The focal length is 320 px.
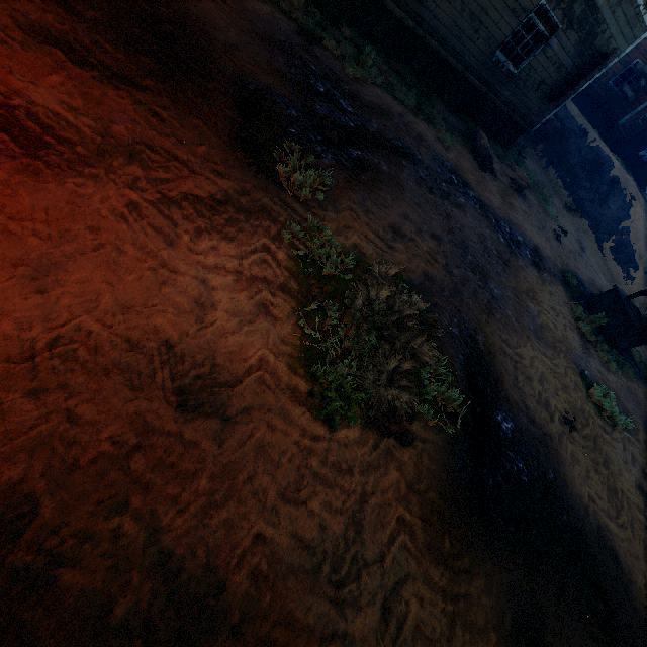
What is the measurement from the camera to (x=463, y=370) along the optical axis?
470 cm

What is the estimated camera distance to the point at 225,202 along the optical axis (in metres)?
3.68

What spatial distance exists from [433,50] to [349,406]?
1224cm

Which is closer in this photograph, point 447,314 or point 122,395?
point 122,395

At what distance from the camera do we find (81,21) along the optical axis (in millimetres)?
3637

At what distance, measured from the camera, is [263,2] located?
6645 millimetres

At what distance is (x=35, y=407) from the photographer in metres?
2.02

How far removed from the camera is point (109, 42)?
3.75 m

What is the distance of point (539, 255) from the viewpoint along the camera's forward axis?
991 cm

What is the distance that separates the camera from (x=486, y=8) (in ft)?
30.9

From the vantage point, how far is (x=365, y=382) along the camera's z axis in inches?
136

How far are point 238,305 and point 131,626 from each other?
2.31 meters

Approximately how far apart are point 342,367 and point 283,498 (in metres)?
1.36

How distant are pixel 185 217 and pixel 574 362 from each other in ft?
27.6

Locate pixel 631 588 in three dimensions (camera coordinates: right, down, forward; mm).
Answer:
(4479, 3861, 4707)

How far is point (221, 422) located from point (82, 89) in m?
3.58

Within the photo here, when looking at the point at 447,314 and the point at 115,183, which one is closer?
the point at 115,183

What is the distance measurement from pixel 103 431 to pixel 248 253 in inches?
83.5

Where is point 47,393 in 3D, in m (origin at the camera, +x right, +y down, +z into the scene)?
(-1.78, 0.45, 2.08)

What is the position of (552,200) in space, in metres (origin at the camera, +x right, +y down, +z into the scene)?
(10.63, -5.70, 15.02)

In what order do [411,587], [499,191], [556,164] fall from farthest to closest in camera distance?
1. [556,164]
2. [499,191]
3. [411,587]

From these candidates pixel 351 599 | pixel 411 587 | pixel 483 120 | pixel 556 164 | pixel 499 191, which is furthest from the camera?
pixel 556 164

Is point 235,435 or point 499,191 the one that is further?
point 499,191
